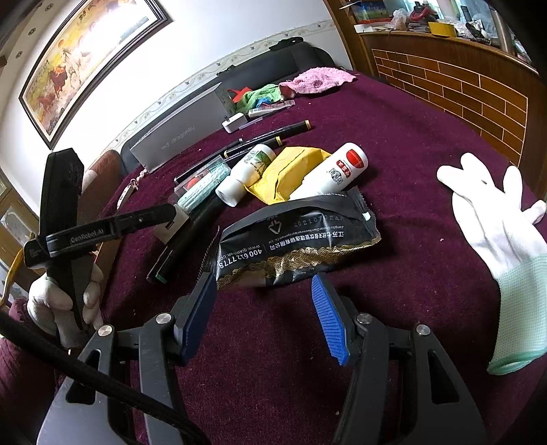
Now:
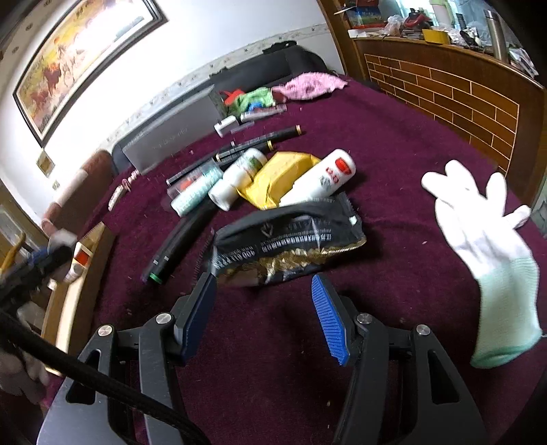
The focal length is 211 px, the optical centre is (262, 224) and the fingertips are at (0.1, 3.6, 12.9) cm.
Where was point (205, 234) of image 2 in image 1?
[212, 232]
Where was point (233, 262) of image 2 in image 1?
[238, 261]
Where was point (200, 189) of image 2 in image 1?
[207, 186]
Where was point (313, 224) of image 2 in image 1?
[324, 221]
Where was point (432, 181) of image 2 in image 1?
[448, 175]
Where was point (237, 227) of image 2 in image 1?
[244, 224]
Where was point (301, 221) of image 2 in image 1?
[311, 217]
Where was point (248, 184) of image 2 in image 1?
[256, 180]
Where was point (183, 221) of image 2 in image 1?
[188, 219]
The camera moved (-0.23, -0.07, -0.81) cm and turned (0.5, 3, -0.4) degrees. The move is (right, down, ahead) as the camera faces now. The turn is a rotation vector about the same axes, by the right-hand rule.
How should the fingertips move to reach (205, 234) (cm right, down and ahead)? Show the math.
Same point in image 1: (212, 232)
Lens distortion: small
With the camera's turn undone = (212, 232) rotated by (-0.5, -3, 0.4) degrees = (200, 234)
Parallax in x = 200 - 205 = -5 px, too small to triangulate
Depth: about 23.6 cm
Right of the camera: about -6.6 cm
Down from the camera: about 1.1 cm
From the fingertips = (right, down, depth) - fingertips = (-6.6, 1.1, 23.6) - (0.1, 3.6, 12.9) = (-6.7, -2.5, 10.7) cm
Between the fingers? no
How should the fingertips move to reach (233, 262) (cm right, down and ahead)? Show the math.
Same point in image 1: (238, 261)
Lens distortion: small
With the camera's turn undone = (238, 261) rotated by (-0.5, -3, 0.4) degrees = (226, 263)
Parallax in x = 226 - 233 = -7 px, too small to triangulate
Depth: about 14.9 cm
Right of the camera = (x - centre x) * depth / focal length = (233 - 262) * 14.9 / 211 = -2.0 cm
Down from the camera = (y - centre y) * depth / focal length = (262 - 224) * 14.9 / 211 = 2.7 cm
From the fingertips = (right, down, depth) - fingertips = (-2.0, 2.7, 14.9) - (0.1, 3.6, 12.9) = (-2.1, -0.9, 2.0) cm
Between the fingers? no
